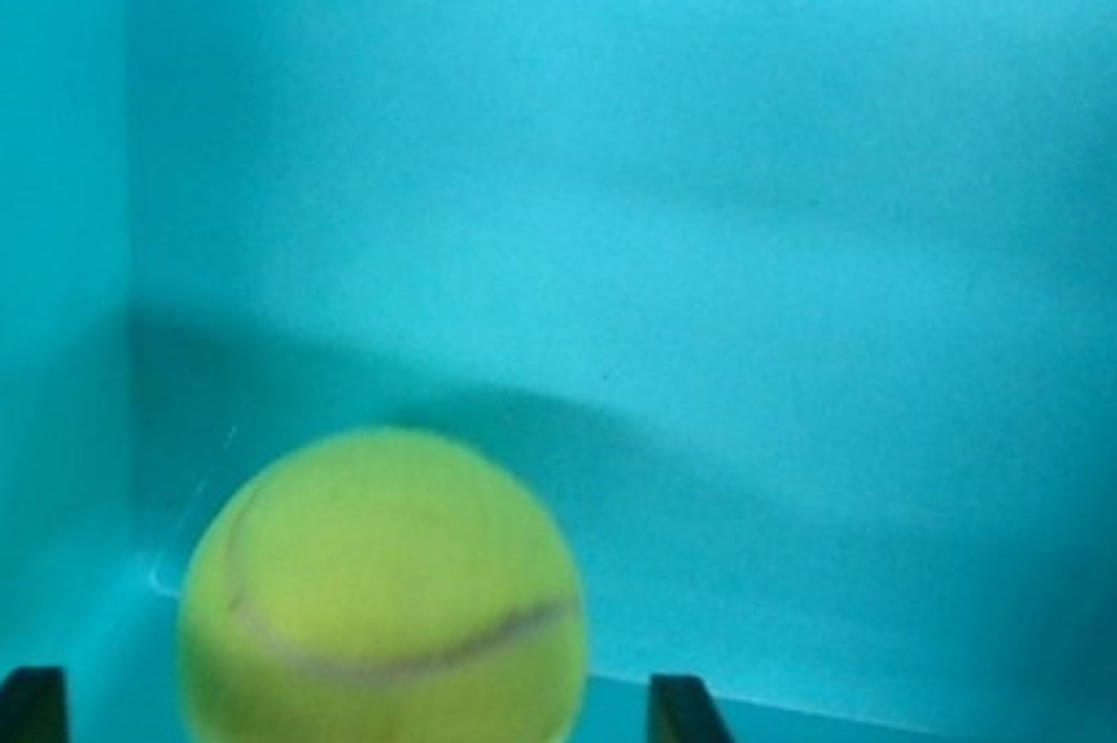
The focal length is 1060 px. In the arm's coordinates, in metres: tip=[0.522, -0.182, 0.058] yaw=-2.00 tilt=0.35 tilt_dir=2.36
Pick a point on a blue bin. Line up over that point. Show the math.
Blue bin: at (730, 96)
Spot straight below the gripper: (365, 705)
Offset right in the image ≈ 0.055 m
Offset up in the image ≈ 0.082 m
Image right, in the arm's axes = (cos(yaw), sin(yaw)) = (cos(-2.00), sin(-2.00)) = (-0.416, -0.909)
Image up, in the arm's axes = (-sin(yaw), cos(yaw)) = (0.909, -0.416)
Move = offset right * image right + offset up * image up = 0.055 * (-0.416, -0.909) + 0.082 * (0.909, -0.416) = (0.052, -0.084) m
Goal = tip + move = (0.522, -0.182) + (0.052, -0.084) = (0.574, -0.266) m
Distance to move = sqrt(0.052^2 + (-0.084)^2) = 0.099 m
Lined up already (within 0.02 m)? 0.099 >= 0.02, so no
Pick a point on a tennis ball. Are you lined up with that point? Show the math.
Tennis ball: at (383, 632)
Spot straight below the gripper: (365, 705)
Offset right in the image ≈ 0.003 m
Offset up in the image ≈ 0.011 m
Image right, in the arm's axes = (cos(yaw), sin(yaw)) = (cos(-2.00), sin(-2.00)) = (-0.416, -0.909)
Image up, in the arm's axes = (-sin(yaw), cos(yaw)) = (0.909, -0.416)
Move = offset right * image right + offset up * image up = 0.003 * (-0.416, -0.909) + 0.011 * (0.909, -0.416) = (0.009, -0.007) m
Goal = tip + move = (0.522, -0.182) + (0.009, -0.007) = (0.531, -0.189) m
Distance to move = sqrt(0.009^2 + (-0.007)^2) = 0.011 m
Lined up (within 0.02 m)? 0.011 < 0.02, so yes
